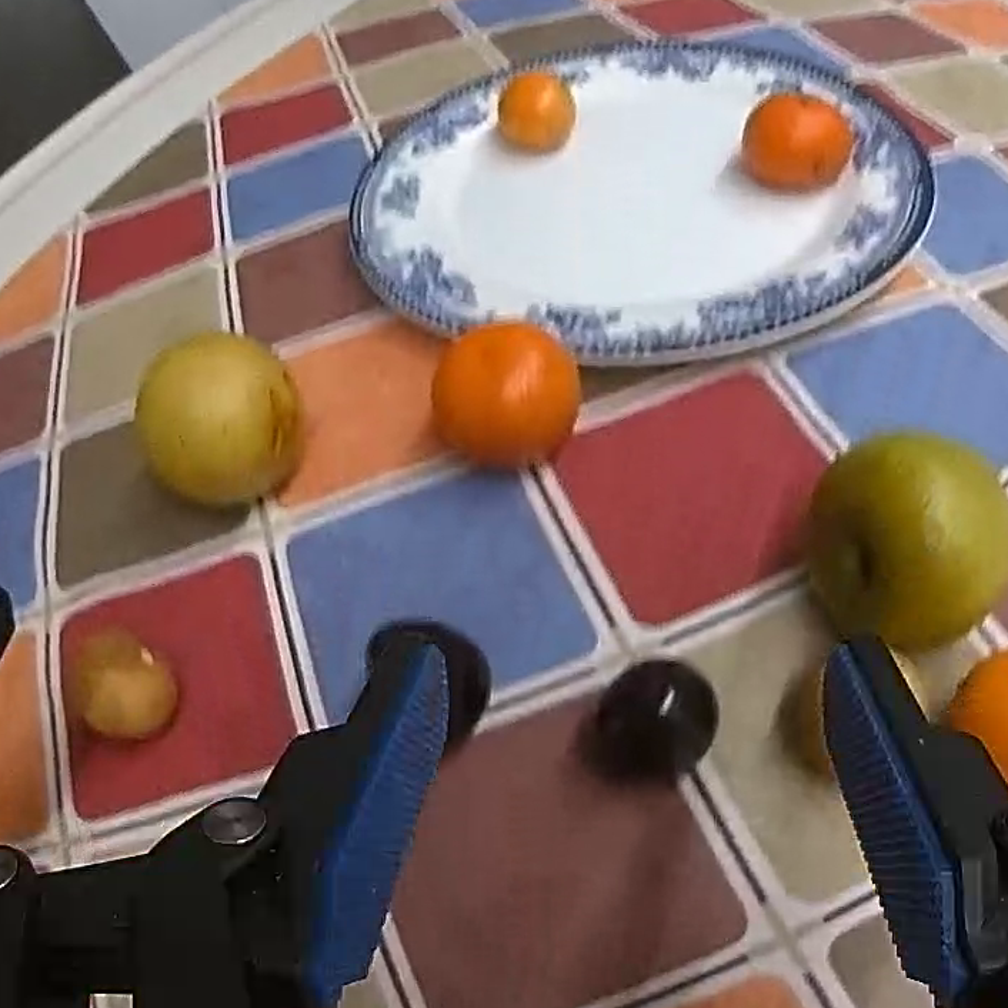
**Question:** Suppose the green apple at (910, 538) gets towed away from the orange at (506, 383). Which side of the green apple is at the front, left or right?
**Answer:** right

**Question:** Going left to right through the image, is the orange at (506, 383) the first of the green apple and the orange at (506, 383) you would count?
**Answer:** yes

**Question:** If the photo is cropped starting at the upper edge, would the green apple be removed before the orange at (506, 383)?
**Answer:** no

